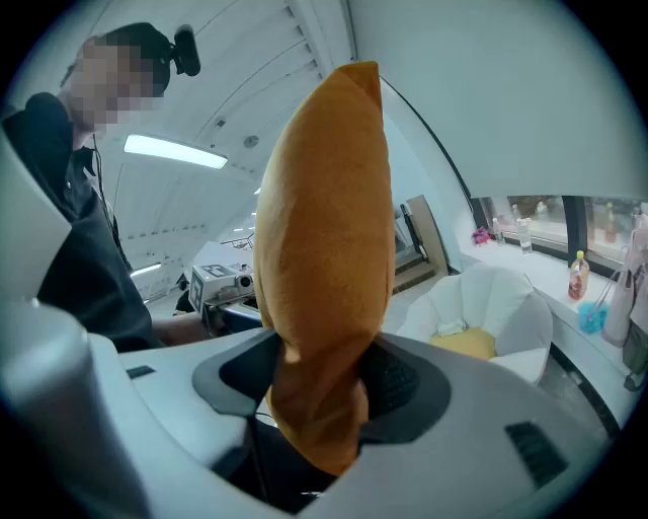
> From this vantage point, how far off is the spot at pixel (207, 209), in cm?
280.4 cm
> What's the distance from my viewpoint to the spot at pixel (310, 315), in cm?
6.6 cm
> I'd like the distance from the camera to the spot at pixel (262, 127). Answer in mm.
1734 mm
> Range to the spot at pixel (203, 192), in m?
2.272 m
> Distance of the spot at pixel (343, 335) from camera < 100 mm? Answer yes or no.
Yes
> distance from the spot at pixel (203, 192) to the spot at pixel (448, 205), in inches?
141.1 in
